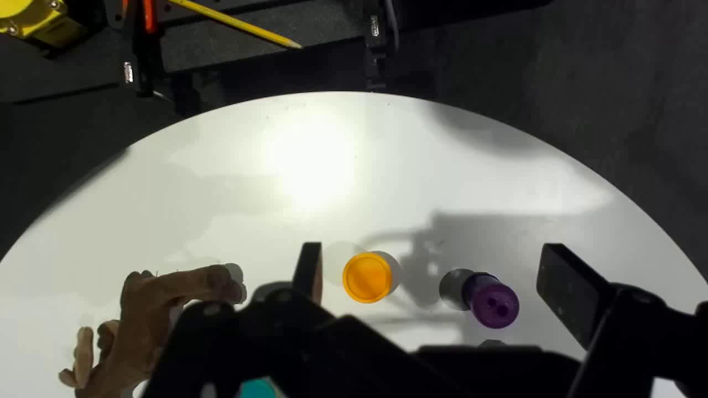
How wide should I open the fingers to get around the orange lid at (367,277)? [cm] Somewhere near 4.8 cm.
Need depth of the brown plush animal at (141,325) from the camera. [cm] It's roughly 42.5 cm from the lens.
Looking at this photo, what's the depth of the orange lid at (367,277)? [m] Approximately 0.401 m.
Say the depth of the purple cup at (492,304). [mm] Depth: 402 mm.
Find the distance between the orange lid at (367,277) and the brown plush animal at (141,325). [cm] Straight line: 24.4 cm.
